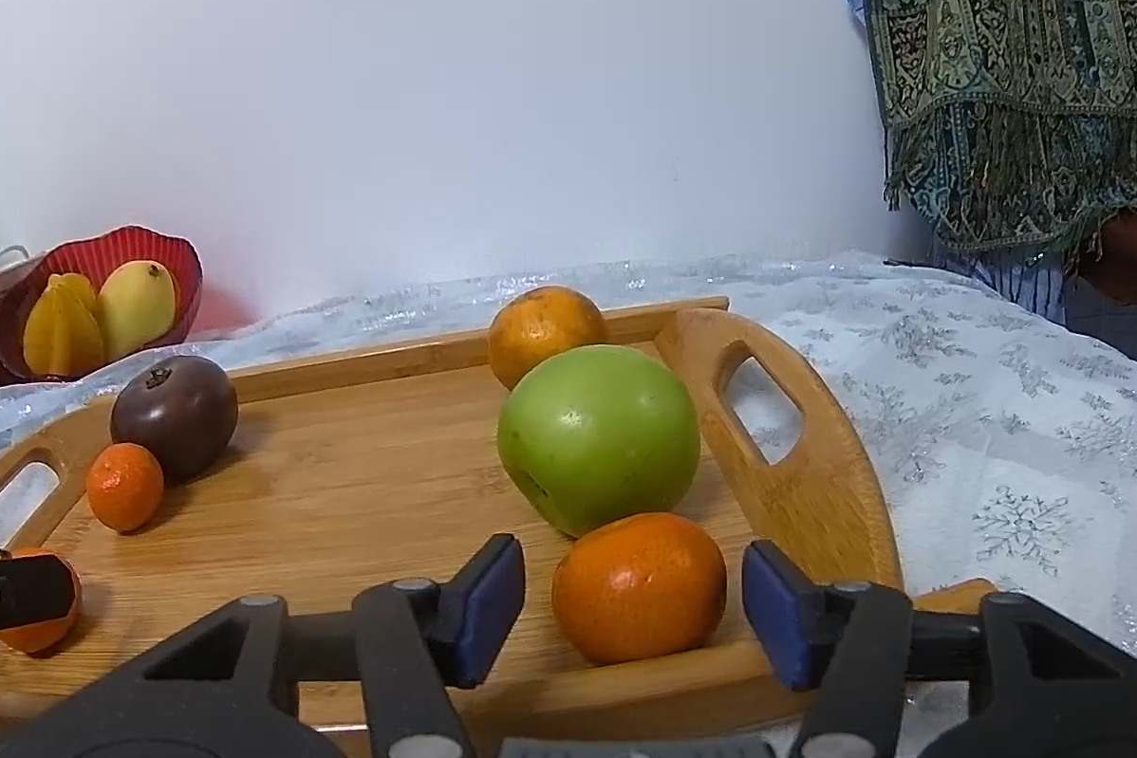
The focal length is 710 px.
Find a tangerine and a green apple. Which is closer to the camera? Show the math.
Tangerine: pixel (641, 586), depth ≈ 15.0 cm
Green apple: pixel (598, 436), depth ≈ 18.7 cm
Depths: 15.0 < 18.7
Closer: tangerine
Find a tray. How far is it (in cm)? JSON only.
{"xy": [361, 471], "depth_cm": 26.9}
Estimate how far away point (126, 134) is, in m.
0.57
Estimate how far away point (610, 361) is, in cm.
20.0
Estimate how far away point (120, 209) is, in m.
0.60
